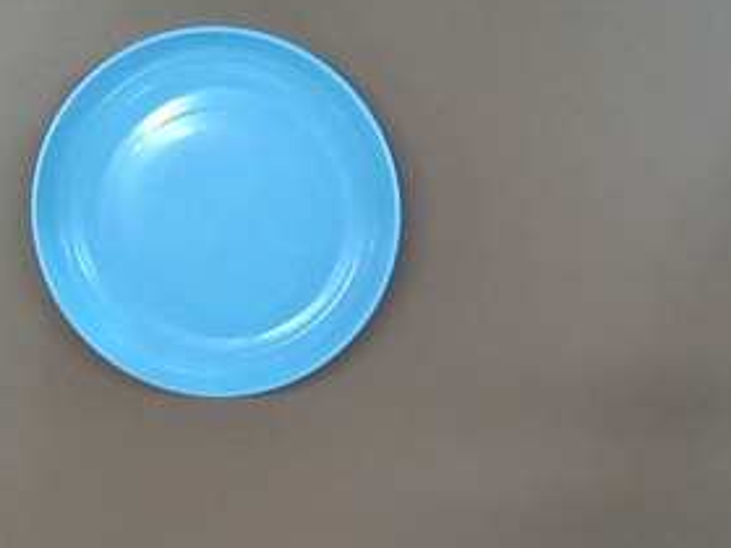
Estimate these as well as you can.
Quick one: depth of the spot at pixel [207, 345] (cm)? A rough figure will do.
57 cm

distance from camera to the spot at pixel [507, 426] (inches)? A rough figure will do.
23 in

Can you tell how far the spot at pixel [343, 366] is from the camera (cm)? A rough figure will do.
58 cm

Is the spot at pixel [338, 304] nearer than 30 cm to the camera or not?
No

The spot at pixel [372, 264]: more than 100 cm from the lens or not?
No

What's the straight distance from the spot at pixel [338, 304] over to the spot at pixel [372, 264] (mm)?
29 mm

